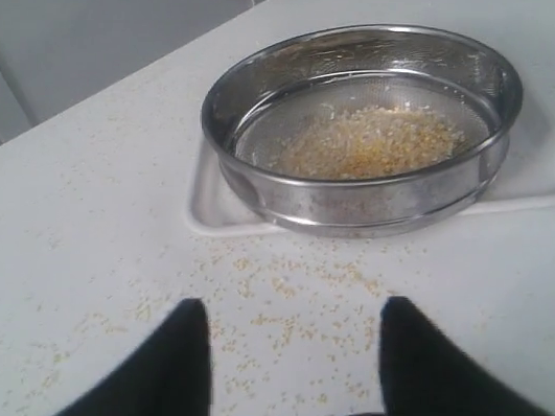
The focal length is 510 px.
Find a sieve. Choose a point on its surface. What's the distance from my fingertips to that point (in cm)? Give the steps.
Where the fingertips would meet: pixel (293, 334), depth ≈ 12.0 cm
Sieve: pixel (309, 78), depth ≈ 44.4 cm
Ahead = object depth − fingertip depth = 44.4 − 12.0 = 32.4 cm
Right of the fingertips ≈ 1.9 cm
Down from the fingertips ≈ -13.4 cm
Straight-line distance = √(ahead² + right² + down²) = √(32.4² + 1.9² + (-13.4)²) = 35.1 cm
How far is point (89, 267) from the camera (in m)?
0.33
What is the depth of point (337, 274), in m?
0.30
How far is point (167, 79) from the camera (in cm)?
50.7
